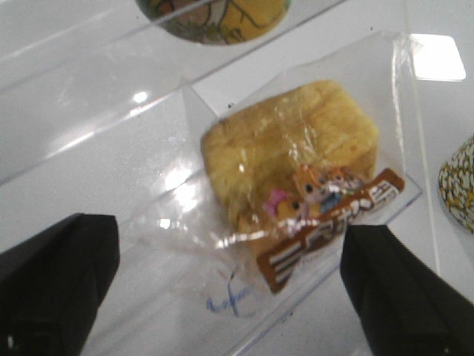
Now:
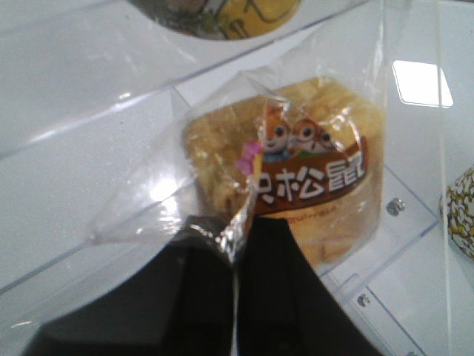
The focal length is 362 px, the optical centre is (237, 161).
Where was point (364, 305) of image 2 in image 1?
hidden
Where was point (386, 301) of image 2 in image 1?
hidden
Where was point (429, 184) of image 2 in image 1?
[427, 160]
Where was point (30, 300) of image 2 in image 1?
hidden
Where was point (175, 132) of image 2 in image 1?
[186, 124]
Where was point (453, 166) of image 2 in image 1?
[450, 142]
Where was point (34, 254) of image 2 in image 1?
hidden
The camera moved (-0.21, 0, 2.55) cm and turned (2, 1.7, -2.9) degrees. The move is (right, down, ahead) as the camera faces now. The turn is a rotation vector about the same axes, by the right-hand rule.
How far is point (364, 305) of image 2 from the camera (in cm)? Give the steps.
Same point in image 1: hidden, so can't triangulate
Depth: about 27.3 cm
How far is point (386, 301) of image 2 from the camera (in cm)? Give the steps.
Same point in image 1: hidden, so can't triangulate
Depth: about 27.7 cm
